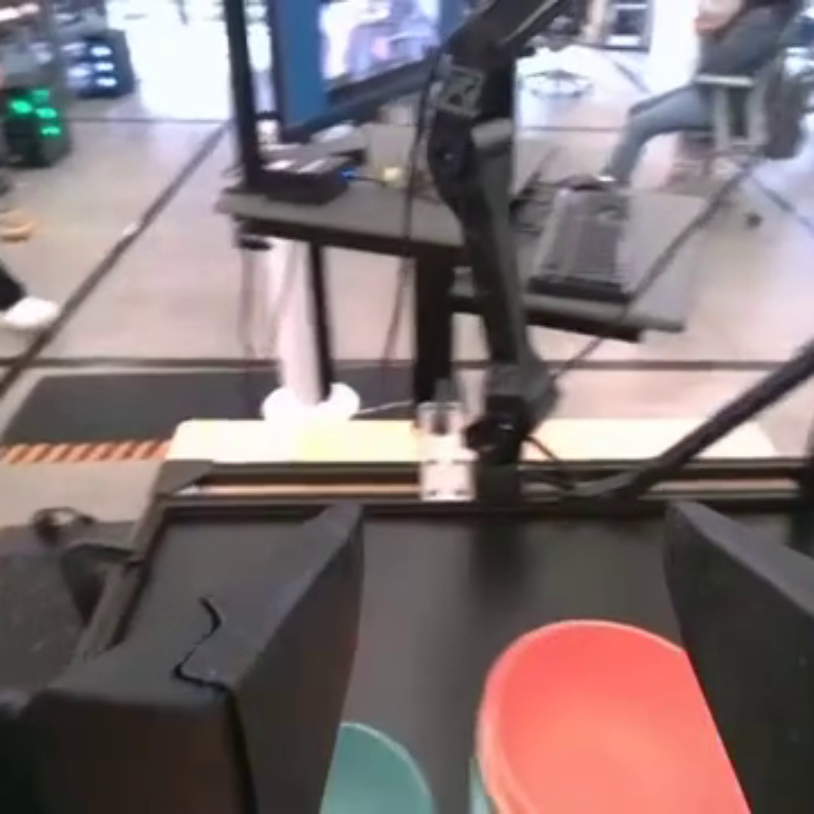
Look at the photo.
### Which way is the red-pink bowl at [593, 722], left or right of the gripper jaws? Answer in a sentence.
With the gripper as reference, the red-pink bowl at [593, 722] sits to the right.

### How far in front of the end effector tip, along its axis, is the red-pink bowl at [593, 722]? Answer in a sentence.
Along the tool axis, the red-pink bowl at [593, 722] sits beyond the tool tip by 9.9 in.

